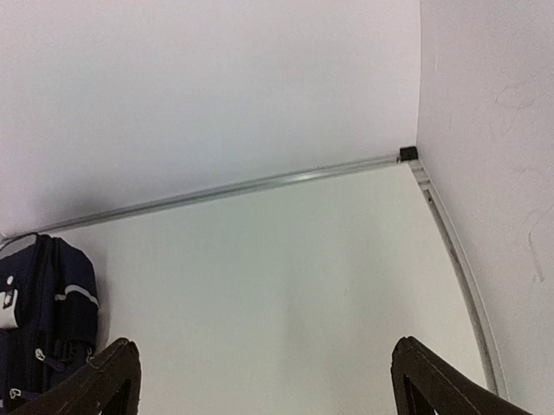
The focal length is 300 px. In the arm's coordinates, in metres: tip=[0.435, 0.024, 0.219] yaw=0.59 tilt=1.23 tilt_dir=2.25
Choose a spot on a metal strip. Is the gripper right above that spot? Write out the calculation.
Metal strip: at (280, 181)
Where the gripper would land: (326, 407)
Error right in the image ≈ -0.042 m
Error up in the image ≈ 0.353 m
Image right, in the arm's axes = (cos(yaw), sin(yaw)) = (cos(0.59), sin(0.59)) = (0.831, 0.556)
Image up, in the arm's axes = (-sin(yaw), cos(yaw)) = (-0.556, 0.831)
Move = error right × image right + error up × image up = -0.042 × (0.831, 0.556) + 0.353 × (-0.556, 0.831) = (-0.231, 0.270) m
Target = tip + move = (0.435, 0.024) + (-0.231, 0.270) = (0.204, 0.294) m
Length of the move = √((-0.231)² + 0.270²) = 0.355 m
Lined up (within 0.02 m)? 0.355 ≥ 0.02, so no
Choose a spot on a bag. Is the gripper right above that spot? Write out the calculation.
Bag: at (48, 297)
Where the gripper would land: (326, 407)
Error right in the image ≈ -0.357 m
Error up in the image ≈ 0.107 m
Image right, in the arm's axes = (cos(yaw), sin(yaw)) = (cos(0.59), sin(0.59)) = (0.831, 0.556)
Image up, in the arm's axes = (-sin(yaw), cos(yaw)) = (-0.556, 0.831)
Move = error right × image right + error up × image up = -0.357 × (0.831, 0.556) + 0.107 × (-0.556, 0.831) = (-0.356, -0.110) m
Target = tip + move = (0.435, 0.024) + (-0.356, -0.110) = (0.079, -0.086) m
Length of the move = √((-0.356)² + (-0.110)²) = 0.373 m
Lined up (within 0.02 m)? 0.373 ≥ 0.02, so no
